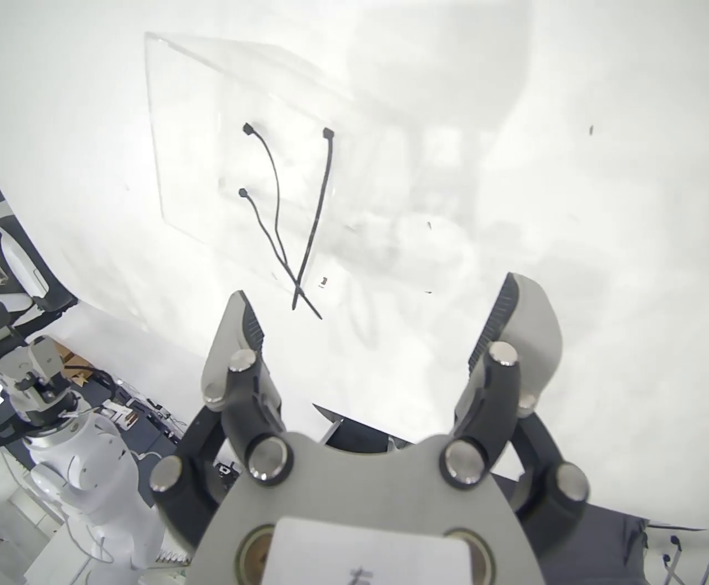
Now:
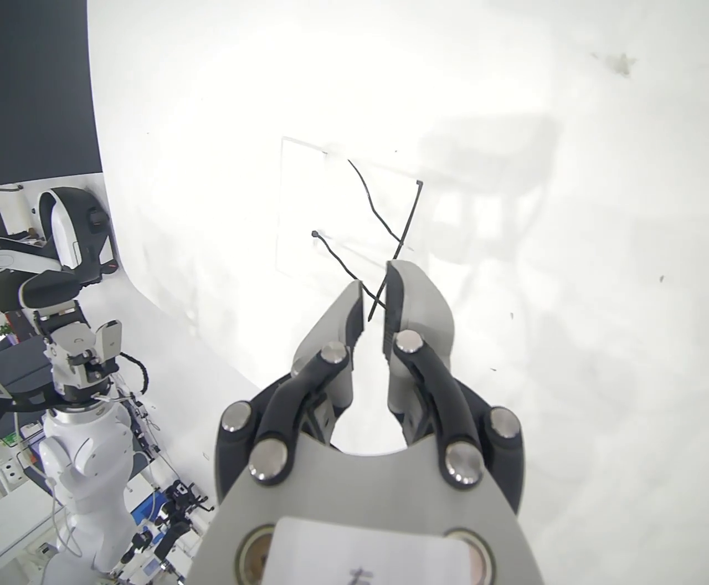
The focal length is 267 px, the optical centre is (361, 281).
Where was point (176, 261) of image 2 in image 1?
[96, 259]
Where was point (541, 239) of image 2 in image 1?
[434, 115]
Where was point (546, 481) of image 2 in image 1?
hidden
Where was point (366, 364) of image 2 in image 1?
[306, 318]
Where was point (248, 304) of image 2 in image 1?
[177, 285]
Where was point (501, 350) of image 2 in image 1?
[428, 269]
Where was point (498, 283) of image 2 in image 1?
[402, 189]
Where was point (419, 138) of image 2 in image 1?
[257, 20]
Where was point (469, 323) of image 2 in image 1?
[387, 246]
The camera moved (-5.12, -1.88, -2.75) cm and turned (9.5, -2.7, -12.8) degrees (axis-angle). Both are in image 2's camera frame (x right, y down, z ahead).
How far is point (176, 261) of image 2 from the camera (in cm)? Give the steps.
Same point in image 1: (96, 259)
Lens distortion: too large to triangulate
Depth by eye ≈ 34.5 cm
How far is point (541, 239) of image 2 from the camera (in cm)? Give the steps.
Same point in image 1: (434, 115)
Lens distortion: small
Corrected for the turn = (434, 115) rotated by (-9.5, 2.7, 12.8) degrees = (470, 188)
Disparity in x = 470 − 541 = -71 px
Pixels from centre = 470 − 361 = 109 px
Depth = (focal length × move right − pixels from centre × move ahead) / disparity = (267 × (-5.12) − 109 × (-2.75)) / (-71) = (-1367.04 − (-299.75)) / (-71) = -1067.29 / (-71) = 15.0 cm
